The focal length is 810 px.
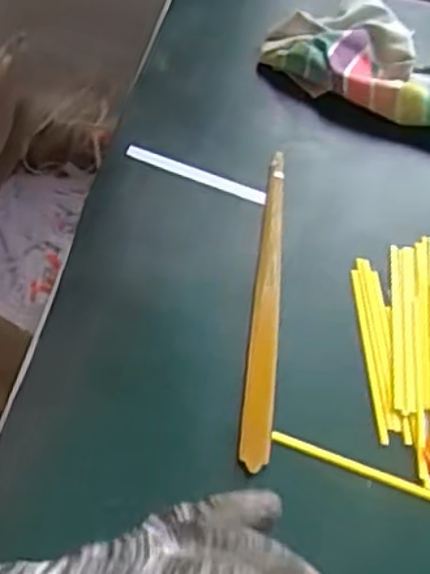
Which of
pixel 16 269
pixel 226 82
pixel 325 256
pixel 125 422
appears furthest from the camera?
pixel 16 269

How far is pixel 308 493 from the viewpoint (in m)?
0.462

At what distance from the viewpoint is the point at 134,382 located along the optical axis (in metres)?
0.480

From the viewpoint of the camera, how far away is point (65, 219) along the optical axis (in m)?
1.127

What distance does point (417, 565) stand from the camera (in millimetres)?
451

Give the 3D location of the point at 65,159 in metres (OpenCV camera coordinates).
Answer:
(-0.215, -0.183, 1.150)

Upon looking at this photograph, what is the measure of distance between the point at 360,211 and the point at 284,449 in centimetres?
17.3

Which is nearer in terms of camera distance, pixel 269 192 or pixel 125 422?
pixel 125 422

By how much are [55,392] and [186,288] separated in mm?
99

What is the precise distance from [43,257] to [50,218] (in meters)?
0.063

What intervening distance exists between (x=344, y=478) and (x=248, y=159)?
0.715 ft

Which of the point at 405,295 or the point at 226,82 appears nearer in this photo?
the point at 405,295

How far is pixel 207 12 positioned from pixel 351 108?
0.143 m

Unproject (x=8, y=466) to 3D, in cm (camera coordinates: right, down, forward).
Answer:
(-11.7, 10.1, 46.4)

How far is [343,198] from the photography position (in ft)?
1.796

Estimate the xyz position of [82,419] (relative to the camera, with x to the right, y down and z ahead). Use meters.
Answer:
(-0.077, 0.076, 0.475)

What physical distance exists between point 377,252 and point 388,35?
0.176 meters

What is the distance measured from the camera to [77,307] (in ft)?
1.625

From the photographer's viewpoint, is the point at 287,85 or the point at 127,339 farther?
the point at 287,85

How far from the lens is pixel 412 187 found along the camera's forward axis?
0.560 meters

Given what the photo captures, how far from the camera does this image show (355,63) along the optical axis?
57.8cm

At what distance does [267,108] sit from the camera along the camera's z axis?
58.3cm

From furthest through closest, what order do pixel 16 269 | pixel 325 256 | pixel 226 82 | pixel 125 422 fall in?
pixel 16 269
pixel 226 82
pixel 325 256
pixel 125 422
